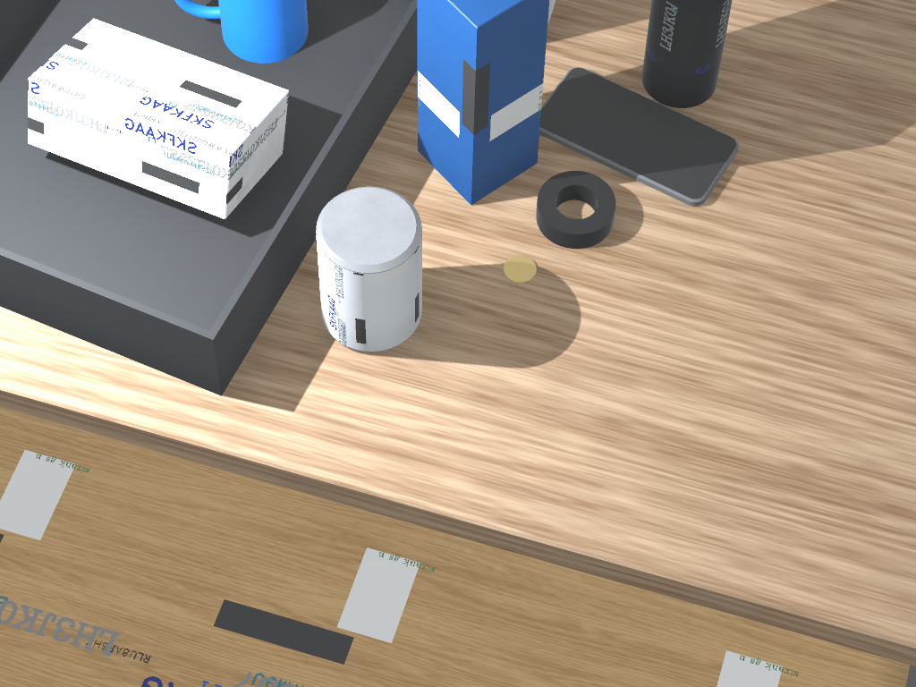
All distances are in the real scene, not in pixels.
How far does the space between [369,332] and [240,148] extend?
0.166m

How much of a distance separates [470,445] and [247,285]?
0.639 feet

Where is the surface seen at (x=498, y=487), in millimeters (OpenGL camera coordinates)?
(29, -102, -1522)

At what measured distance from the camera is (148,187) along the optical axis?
1.618 metres

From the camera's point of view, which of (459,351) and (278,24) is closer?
(459,351)

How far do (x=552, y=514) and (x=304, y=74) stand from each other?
1.422ft

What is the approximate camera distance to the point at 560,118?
5.545ft

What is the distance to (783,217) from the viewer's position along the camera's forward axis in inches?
65.04

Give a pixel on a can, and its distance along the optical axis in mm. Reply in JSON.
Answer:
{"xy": [370, 268], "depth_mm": 1490}

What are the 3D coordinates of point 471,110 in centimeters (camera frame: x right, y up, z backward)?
(1.0, 16.8, -155.9)

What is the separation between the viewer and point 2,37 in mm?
1690

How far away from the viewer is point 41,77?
1.604 metres

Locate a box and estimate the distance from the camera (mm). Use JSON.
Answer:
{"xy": [156, 117], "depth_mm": 1587}

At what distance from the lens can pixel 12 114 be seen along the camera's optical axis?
66.58 inches

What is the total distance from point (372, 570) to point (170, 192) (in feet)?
2.403

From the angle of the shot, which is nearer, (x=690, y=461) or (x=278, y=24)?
(x=690, y=461)

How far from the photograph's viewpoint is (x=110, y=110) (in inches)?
62.49

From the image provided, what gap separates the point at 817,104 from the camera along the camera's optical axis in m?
1.712
